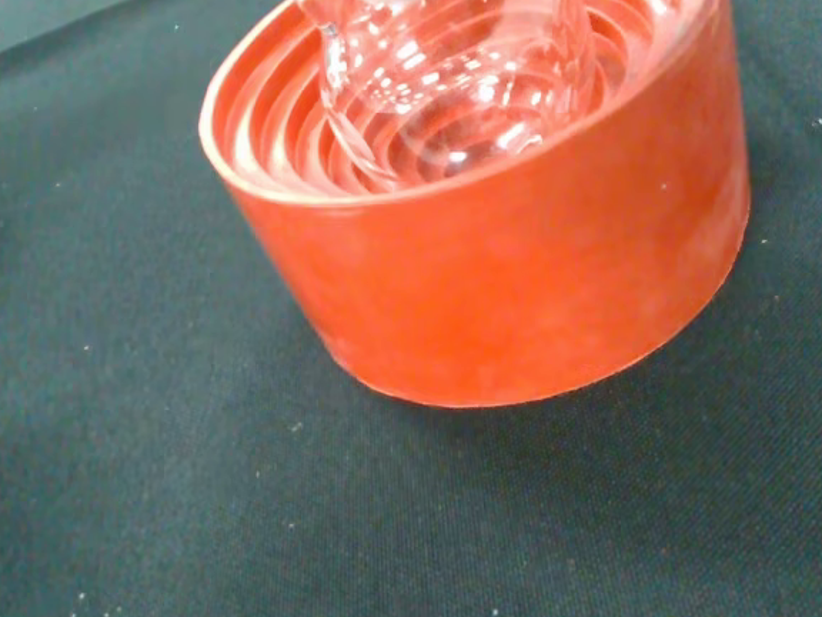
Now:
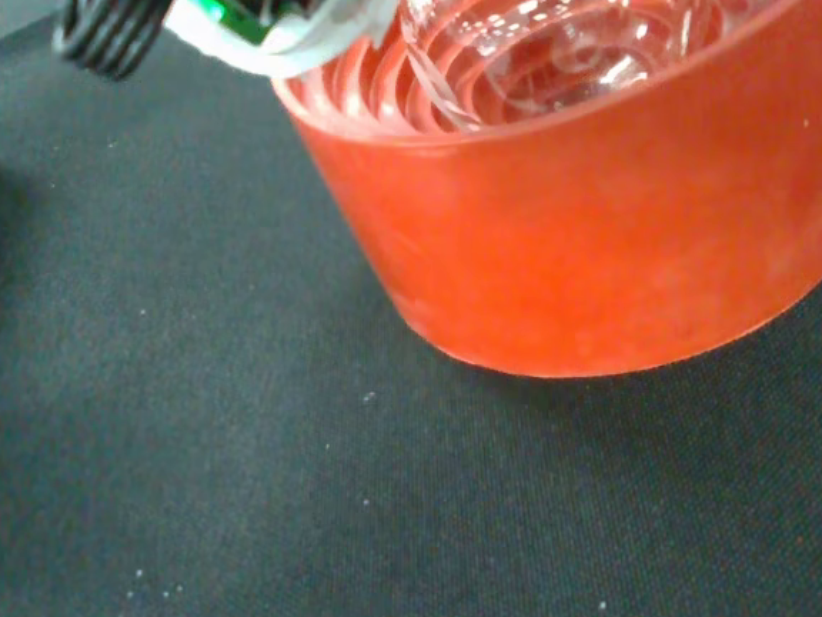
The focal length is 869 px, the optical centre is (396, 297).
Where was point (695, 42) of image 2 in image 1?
[577, 110]
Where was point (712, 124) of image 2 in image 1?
[580, 190]
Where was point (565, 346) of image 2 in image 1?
[469, 380]
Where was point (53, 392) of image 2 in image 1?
[0, 425]
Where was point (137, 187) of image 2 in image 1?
[83, 226]
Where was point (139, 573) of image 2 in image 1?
[81, 596]
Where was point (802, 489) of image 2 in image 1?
[667, 505]
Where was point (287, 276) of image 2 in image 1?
[224, 313]
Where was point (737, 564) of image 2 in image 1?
[610, 573]
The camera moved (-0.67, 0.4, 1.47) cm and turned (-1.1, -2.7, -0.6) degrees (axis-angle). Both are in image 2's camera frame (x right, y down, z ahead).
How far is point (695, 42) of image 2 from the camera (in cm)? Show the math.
Match in image 1: (577, 110)
Lens distortion: small
Without the rotation = (577, 110) rotated by (1.1, 2.7, 0.6) degrees = (623, 92)
Parallax in x = 623 - 695 = -72 px
Pixels from centre = 623 - 396 = 227 px
Depth = (focal length * move right - pixels from centre * move ahead) / parallax = (869 * (-0.67) - 227 * 1.47) / (-72) = (-582.23 - 333.69) / (-72) = -915.92 / (-72) = 12.7 cm
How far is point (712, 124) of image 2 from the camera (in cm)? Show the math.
Match in image 1: (580, 190)
Lens distortion: small
Without the rotation = (580, 190) rotated by (1.1, 2.7, 0.6) degrees = (625, 174)
Parallax in x = 625 - 712 = -87 px
Pixels from centre = 625 - 396 = 229 px
Depth = (focal length * move right - pixels from centre * move ahead) / parallax = (869 * (-0.67) - 229 * 1.47) / (-87) = (-582.23 - 336.63) / (-87) = -918.86 / (-87) = 10.6 cm
